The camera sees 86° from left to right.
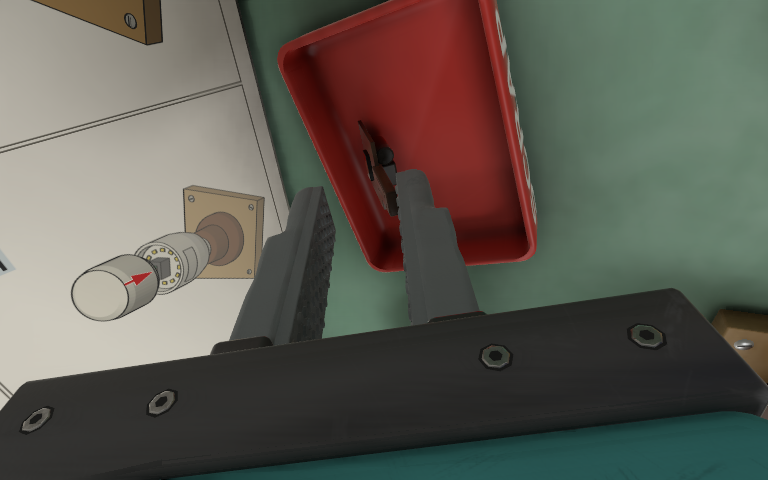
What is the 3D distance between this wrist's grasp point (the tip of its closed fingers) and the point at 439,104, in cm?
5.3

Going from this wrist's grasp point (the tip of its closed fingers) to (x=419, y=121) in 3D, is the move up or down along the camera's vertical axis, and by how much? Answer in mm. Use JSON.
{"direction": "up", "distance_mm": 36}

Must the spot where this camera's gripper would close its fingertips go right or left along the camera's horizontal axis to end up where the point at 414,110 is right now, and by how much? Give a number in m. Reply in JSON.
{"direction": "right", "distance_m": 0.020}

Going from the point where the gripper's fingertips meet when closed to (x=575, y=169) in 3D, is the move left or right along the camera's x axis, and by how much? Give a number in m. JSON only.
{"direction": "right", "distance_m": 0.086}

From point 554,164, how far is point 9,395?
242 millimetres

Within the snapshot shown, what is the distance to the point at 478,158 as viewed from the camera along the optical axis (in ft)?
0.579

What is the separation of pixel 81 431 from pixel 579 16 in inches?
6.74

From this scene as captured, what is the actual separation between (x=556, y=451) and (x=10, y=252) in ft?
0.611

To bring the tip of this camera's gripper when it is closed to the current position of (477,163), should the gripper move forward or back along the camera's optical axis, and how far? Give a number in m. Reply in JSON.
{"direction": "forward", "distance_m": 0.026}

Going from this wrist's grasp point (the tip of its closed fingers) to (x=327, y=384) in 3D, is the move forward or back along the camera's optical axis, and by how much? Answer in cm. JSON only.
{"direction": "back", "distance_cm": 9.2}

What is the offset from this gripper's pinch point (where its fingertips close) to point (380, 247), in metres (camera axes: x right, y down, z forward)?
(0.005, 0.018, 0.062)

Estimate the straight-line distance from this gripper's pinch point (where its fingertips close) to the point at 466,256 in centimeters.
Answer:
6.2

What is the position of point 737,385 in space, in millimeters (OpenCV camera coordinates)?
(42, 17, 50)

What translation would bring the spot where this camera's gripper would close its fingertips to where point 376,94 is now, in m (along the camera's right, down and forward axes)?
(0.004, -0.047, 0.022)

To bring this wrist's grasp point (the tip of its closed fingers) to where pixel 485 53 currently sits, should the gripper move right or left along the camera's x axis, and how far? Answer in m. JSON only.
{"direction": "right", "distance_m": 0.044}

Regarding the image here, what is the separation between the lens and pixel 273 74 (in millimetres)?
187

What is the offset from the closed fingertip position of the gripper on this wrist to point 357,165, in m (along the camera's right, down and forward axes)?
(-0.005, -0.022, 0.044)

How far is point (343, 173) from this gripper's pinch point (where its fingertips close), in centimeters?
4.2

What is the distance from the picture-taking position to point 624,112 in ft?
0.502

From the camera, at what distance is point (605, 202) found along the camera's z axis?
0.175 meters
